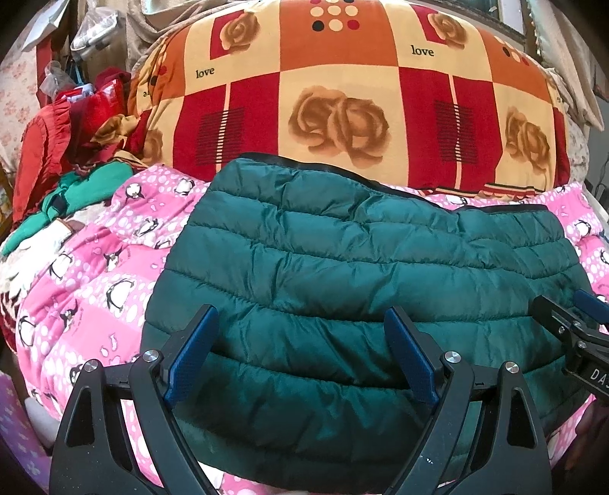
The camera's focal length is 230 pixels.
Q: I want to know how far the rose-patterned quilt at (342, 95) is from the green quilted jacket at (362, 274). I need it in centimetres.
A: Somewhere around 41.8 cm.
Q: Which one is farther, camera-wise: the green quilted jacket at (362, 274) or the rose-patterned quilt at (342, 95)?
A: The farther one is the rose-patterned quilt.
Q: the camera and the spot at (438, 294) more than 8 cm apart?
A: yes
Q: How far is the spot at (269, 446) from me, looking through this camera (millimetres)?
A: I'd estimate 87 mm.
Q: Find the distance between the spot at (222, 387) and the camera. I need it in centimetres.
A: The depth is 10.3 cm.
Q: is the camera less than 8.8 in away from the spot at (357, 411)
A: yes
